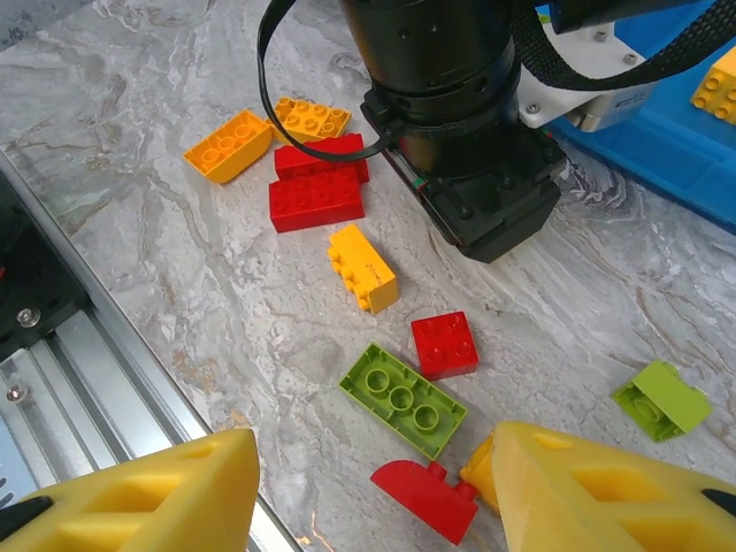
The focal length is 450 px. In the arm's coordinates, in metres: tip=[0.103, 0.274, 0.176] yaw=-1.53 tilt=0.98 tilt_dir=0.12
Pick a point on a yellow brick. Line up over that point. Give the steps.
Yellow brick: at (362, 268)
Where the gripper would land: (410, 498)
Offset right in the image: about -0.021 m
Offset up in the image: about 0.123 m
Image right, in the arm's axes = (cos(yaw), sin(yaw)) = (cos(-1.53), sin(-1.53)) = (0.041, -0.999)
Image up, in the arm's axes = (-sin(yaw), cos(yaw)) = (0.999, 0.041)
Move = offset right * image right + offset up * image up = -0.021 * (0.041, -0.999) + 0.123 * (0.999, 0.041) = (0.122, 0.026) m
New position = tip + move = (0.103, 0.274) + (0.122, 0.026) = (0.225, 0.300) m
Distance to move = sqrt(0.122^2 + 0.026^2) = 0.125 m
Lined up already (within 0.02 m)? 0.125 >= 0.02, so no
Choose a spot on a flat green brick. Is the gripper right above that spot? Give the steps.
Flat green brick: at (403, 400)
Where the gripper would land: (410, 498)
Offset right in the image: about -0.002 m
Offset up in the image: about 0.049 m
Image right, in the arm's axes = (cos(yaw), sin(yaw)) = (cos(-1.53), sin(-1.53)) = (0.041, -0.999)
Image up, in the arm's axes = (-sin(yaw), cos(yaw)) = (0.999, 0.041)
Move = offset right * image right + offset up * image up = -0.002 * (0.041, -0.999) + 0.049 * (0.999, 0.041) = (0.049, 0.004) m
New position = tip + move = (0.103, 0.274) + (0.049, 0.004) = (0.152, 0.278) m
Distance to move = sqrt(0.049^2 + 0.004^2) = 0.049 m
Lined up (within 0.02 m)? 0.049 >= 0.02, so no
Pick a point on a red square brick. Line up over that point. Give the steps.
Red square brick: at (445, 343)
Where the gripper would land: (410, 498)
Offset right in the image: about 0.023 m
Offset up in the image: about 0.079 m
Image right, in the arm's axes = (cos(yaw), sin(yaw)) = (cos(-1.53), sin(-1.53)) = (0.041, -0.999)
Image up, in the arm's axes = (-sin(yaw), cos(yaw)) = (0.999, 0.041)
Move = offset right * image right + offset up * image up = 0.023 * (0.041, -0.999) + 0.079 * (0.999, 0.041) = (0.080, -0.020) m
New position = tip + move = (0.103, 0.274) + (0.080, -0.020) = (0.183, 0.254) m
Distance to move = sqrt(0.080^2 + (-0.020)^2) = 0.082 m
Lined up already (within 0.02 m)? 0.082 >= 0.02, so no
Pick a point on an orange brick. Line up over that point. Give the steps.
Orange brick: at (228, 145)
Where the gripper would land: (410, 498)
Offset right in the image: about -0.127 m
Offset up in the image: about 0.249 m
Image right, in the arm's axes = (cos(yaw), sin(yaw)) = (cos(-1.53), sin(-1.53)) = (0.041, -0.999)
Image up, in the arm's axes = (-sin(yaw), cos(yaw)) = (0.999, 0.041)
Move = offset right * image right + offset up * image up = -0.127 * (0.041, -0.999) + 0.249 * (0.999, 0.041) = (0.244, 0.137) m
New position = tip + move = (0.103, 0.274) + (0.244, 0.137) = (0.347, 0.411) m
Distance to move = sqrt(0.244^2 + 0.137^2) = 0.280 m
Lined up already (within 0.02 m)? 0.280 >= 0.02, so no
